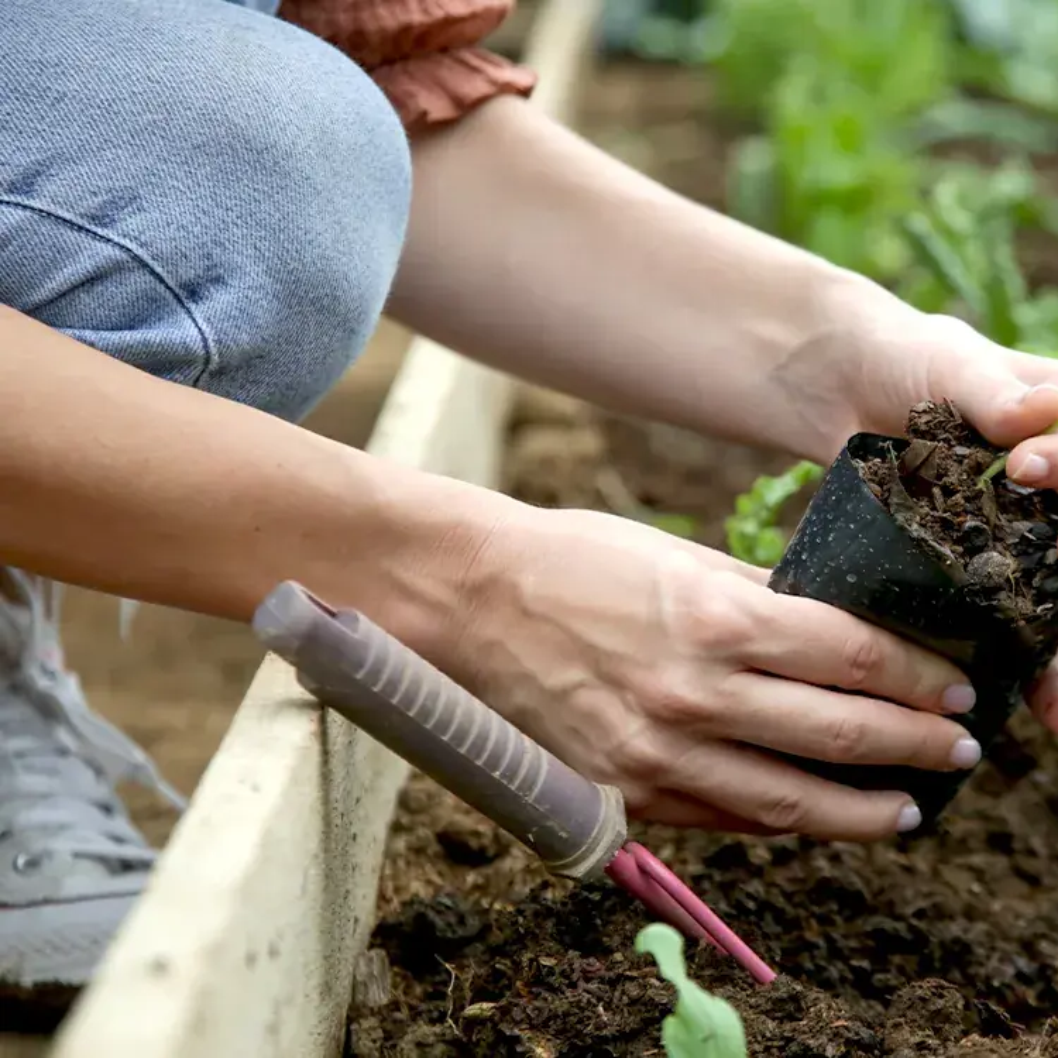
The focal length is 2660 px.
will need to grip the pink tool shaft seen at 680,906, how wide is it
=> 12 millimetres
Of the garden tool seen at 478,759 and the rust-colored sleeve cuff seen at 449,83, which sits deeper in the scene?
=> the rust-colored sleeve cuff
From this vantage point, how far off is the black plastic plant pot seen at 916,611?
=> 837 millimetres
